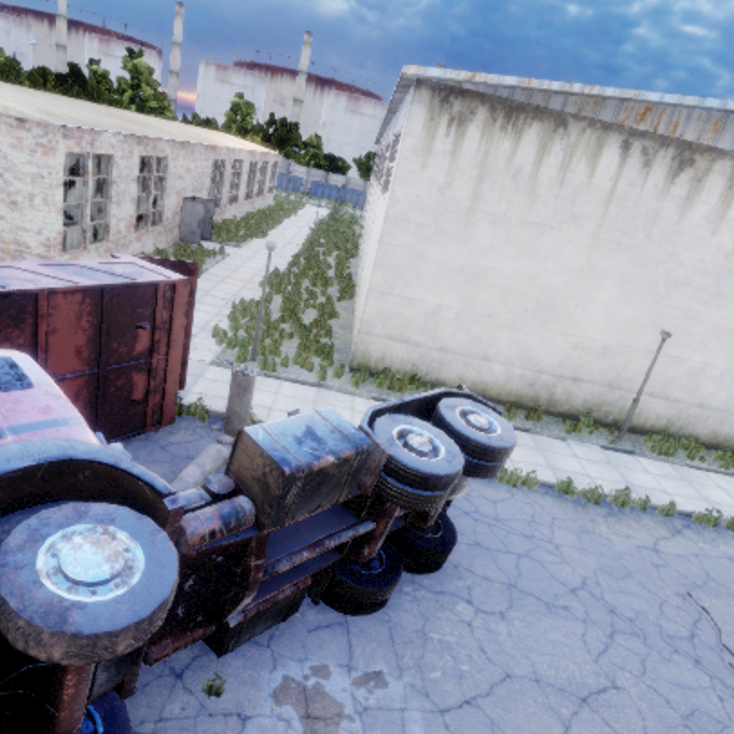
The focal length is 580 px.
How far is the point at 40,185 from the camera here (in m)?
16.9

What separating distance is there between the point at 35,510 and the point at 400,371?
13.4 meters

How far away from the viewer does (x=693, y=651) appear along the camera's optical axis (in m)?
9.02

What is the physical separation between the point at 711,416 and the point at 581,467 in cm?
604

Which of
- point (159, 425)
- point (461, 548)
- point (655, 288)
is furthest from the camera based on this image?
point (655, 288)

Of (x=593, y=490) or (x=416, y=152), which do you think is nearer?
(x=593, y=490)

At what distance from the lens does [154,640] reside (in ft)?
19.0

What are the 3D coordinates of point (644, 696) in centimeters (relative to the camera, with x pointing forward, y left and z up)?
(785, -378, -453)

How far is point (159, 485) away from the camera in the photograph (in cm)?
481

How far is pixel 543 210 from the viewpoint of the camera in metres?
16.2

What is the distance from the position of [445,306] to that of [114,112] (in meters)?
22.5

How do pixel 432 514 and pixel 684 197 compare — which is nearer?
pixel 432 514

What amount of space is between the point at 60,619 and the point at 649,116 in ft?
55.5

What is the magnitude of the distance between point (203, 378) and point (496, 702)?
10.2m

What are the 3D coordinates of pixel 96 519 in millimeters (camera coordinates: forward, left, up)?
(4418, 2162, -1224)

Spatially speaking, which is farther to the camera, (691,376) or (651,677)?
(691,376)

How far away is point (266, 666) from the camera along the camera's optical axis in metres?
6.77

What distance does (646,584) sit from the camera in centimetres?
1048

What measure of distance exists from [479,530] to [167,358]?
6851 millimetres

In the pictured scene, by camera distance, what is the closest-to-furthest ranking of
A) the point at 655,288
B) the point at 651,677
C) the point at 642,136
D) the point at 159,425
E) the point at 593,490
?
the point at 651,677 < the point at 159,425 < the point at 593,490 < the point at 642,136 < the point at 655,288

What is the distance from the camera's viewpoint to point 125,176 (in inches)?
877

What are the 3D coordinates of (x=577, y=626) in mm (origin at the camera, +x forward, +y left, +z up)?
(8917, -3245, -4047)

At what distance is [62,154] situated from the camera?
17.3 metres
